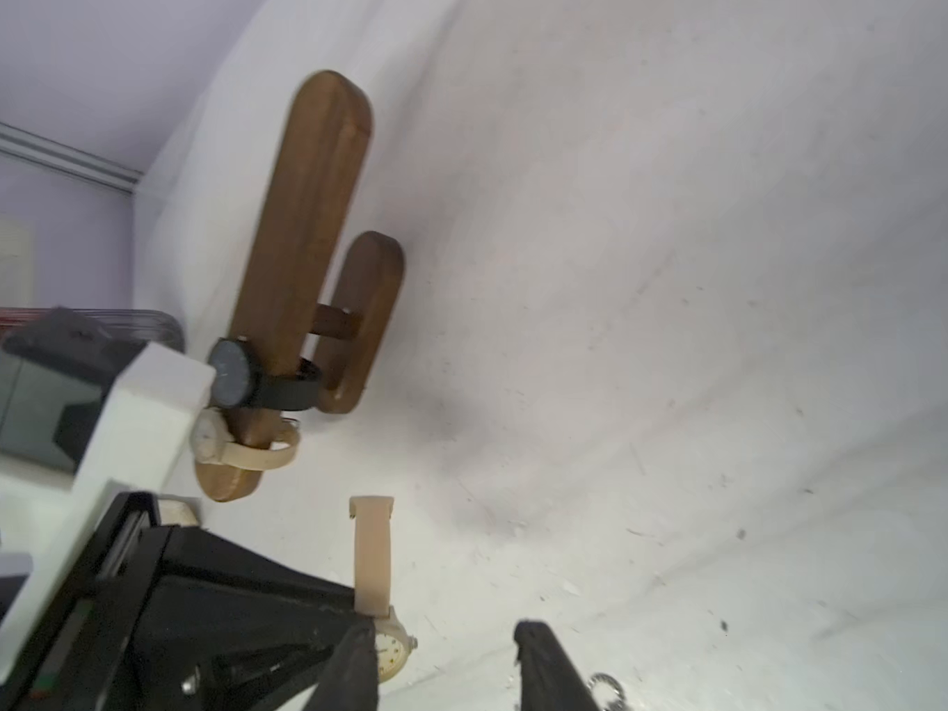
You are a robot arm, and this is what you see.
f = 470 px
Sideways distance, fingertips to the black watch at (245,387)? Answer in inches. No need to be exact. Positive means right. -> -5
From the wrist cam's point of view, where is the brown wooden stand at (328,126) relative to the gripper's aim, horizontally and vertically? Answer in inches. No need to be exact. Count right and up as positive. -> [-3, 4]
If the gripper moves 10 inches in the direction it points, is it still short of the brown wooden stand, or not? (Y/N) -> N
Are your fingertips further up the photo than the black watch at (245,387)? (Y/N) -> N
